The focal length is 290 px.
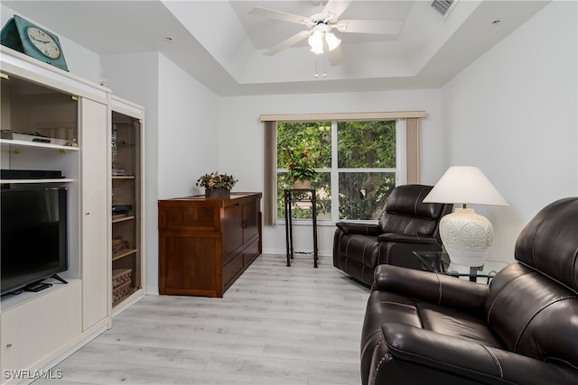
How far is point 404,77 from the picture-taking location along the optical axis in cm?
353

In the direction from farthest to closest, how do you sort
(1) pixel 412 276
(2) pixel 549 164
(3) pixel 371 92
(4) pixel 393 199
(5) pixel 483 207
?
(3) pixel 371 92
(4) pixel 393 199
(5) pixel 483 207
(2) pixel 549 164
(1) pixel 412 276

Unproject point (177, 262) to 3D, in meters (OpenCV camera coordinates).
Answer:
(-1.08, 0.68, 2.80)

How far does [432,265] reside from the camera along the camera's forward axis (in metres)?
2.04

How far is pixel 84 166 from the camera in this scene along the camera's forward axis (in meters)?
1.95

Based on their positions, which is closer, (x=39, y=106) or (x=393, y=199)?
(x=39, y=106)

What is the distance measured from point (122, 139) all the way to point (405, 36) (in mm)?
3099

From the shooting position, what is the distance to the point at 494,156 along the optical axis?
2760mm

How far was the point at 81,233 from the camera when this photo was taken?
6.36ft

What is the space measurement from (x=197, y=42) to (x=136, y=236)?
1.87 meters

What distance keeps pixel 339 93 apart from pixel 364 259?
244 centimetres

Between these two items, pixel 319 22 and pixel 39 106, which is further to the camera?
pixel 319 22

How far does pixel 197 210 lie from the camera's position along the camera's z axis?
2775mm

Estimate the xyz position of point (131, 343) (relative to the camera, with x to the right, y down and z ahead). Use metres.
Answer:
(-1.08, 1.03, 1.98)

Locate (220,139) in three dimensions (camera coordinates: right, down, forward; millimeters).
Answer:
(-1038, -811, 4406)

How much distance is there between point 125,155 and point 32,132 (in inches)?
31.9

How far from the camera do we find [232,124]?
438 cm

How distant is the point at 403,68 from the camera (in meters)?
3.49

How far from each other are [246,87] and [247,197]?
59.0 inches

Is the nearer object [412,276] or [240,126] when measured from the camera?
[412,276]

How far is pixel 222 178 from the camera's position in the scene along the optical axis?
10.4ft

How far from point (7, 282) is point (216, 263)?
4.84ft

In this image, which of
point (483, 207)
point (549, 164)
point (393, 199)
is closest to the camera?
point (549, 164)
